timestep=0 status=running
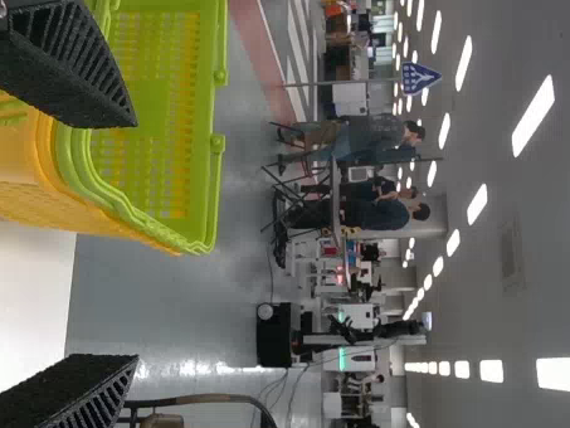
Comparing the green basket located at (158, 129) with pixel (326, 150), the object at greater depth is pixel (326, 150).
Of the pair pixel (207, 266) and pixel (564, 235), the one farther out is pixel (564, 235).
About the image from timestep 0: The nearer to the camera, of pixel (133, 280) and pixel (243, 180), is pixel (133, 280).
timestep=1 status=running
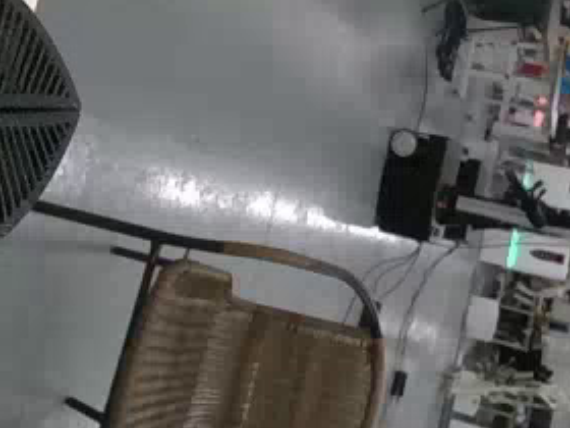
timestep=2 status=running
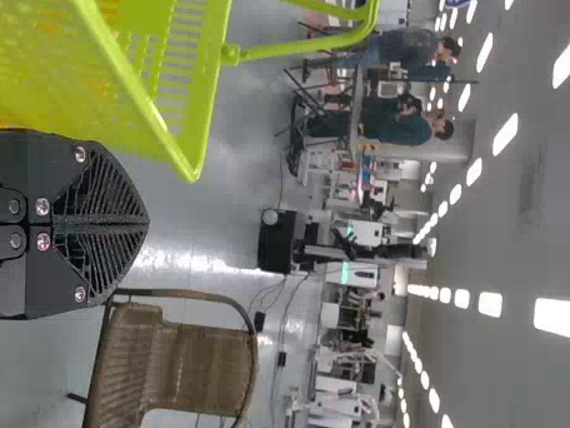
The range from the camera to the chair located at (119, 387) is 5.0 ft.
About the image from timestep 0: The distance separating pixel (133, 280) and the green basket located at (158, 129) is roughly 6.0 ft.
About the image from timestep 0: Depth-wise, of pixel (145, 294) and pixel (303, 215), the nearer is pixel (145, 294).
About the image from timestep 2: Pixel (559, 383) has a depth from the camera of 13.1 ft.
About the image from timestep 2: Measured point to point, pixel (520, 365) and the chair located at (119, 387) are 15.3 ft apart.
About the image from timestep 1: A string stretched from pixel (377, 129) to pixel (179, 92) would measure 7.1 ft.
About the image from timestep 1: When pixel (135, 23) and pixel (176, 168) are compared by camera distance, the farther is pixel (176, 168).
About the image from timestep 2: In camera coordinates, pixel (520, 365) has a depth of 16.4 ft.
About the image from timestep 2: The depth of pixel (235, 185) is 12.3 ft.
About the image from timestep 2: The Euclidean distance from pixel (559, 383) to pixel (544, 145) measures 7.8 ft.
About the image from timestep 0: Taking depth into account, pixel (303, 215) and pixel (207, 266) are 9.0 ft apart.
